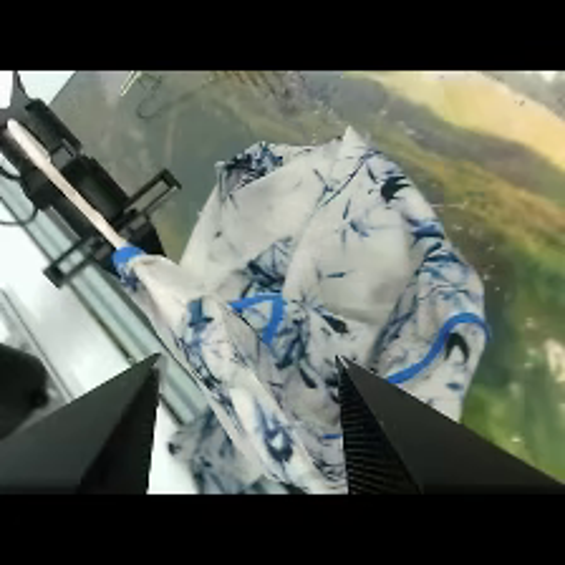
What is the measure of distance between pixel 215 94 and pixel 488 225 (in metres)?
0.442

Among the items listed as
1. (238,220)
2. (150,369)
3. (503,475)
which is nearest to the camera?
(503,475)

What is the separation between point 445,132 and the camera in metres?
0.591

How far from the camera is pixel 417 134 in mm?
606

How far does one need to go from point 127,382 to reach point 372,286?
16.07 inches

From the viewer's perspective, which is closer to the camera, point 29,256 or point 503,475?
point 503,475

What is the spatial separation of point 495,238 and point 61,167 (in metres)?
0.378

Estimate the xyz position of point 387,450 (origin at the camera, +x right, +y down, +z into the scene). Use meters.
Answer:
(0.027, 0.027, 0.111)

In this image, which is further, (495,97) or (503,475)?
(495,97)

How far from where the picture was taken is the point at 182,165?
2.553 ft

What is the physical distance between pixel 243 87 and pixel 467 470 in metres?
0.761

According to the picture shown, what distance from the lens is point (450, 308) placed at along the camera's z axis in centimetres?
45.7

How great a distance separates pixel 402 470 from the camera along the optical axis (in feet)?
0.336

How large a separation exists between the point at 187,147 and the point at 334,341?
40.7 centimetres

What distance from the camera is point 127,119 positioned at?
88.8 cm

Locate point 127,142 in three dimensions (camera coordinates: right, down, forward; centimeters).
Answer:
(-17.6, -25.2, 86.4)

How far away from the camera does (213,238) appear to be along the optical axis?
635 mm

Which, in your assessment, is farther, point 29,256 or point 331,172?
point 29,256

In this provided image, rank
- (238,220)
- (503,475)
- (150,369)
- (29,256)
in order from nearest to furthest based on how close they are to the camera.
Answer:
1. (503,475)
2. (150,369)
3. (238,220)
4. (29,256)

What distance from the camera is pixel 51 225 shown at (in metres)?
0.865

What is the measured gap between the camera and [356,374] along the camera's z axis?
14.2 centimetres

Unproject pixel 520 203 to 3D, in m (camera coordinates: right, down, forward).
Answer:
(0.247, -0.098, 0.522)

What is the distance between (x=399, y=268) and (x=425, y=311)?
0.058 m
